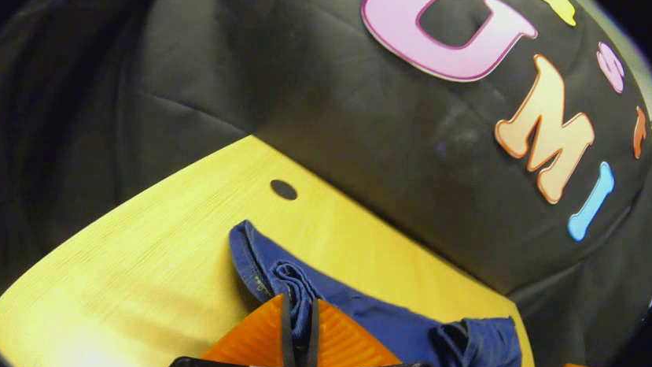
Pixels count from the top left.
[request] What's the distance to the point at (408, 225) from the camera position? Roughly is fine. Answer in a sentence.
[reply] The camera sees the point at (408, 225) at a depth of 540 mm.
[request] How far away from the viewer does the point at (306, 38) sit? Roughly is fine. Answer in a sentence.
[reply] The point at (306, 38) appears at a camera distance of 405 mm.
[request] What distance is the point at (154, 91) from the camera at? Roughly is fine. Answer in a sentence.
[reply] In this image, the depth of the point at (154, 91) is roughly 439 mm.
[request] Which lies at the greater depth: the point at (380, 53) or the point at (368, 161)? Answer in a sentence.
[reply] As for the point at (380, 53) and the point at (368, 161), the farther away is the point at (368, 161).
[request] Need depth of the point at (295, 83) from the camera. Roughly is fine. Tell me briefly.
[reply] The camera depth at the point at (295, 83) is 445 mm.
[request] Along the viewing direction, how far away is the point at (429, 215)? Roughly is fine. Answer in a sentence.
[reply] The range from the camera to the point at (429, 215) is 520 mm.
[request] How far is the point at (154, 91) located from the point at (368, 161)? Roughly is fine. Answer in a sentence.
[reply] Measured in 3D, the distance from the point at (154, 91) to the point at (368, 161) is 508 mm.
